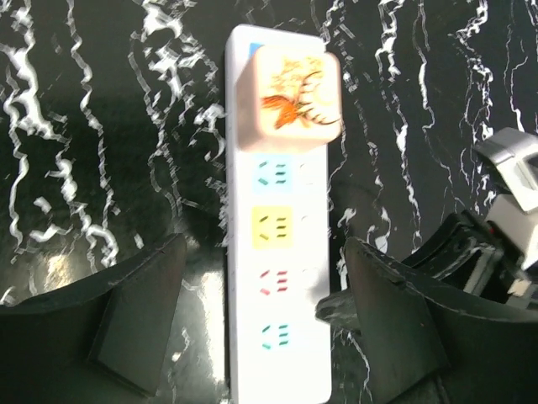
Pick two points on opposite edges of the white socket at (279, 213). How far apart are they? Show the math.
Actual span ≈ 8.0 cm
Edge pixels: (229, 215), (327, 213)
Span in pixels = √((327 − 229)² + (215 − 213)²) = 98 px
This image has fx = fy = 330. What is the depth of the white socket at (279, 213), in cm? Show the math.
Distance from the camera = focal length × actual span / span in pixels = 330 × 8.0 / 98 = 26.9 cm
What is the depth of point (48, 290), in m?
0.230
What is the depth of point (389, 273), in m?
0.102
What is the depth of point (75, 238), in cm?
23.6
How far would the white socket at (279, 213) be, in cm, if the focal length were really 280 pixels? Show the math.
Distance from the camera = focal length × actual span / span in pixels = 280 × 8.0 / 98 = 22.9 cm
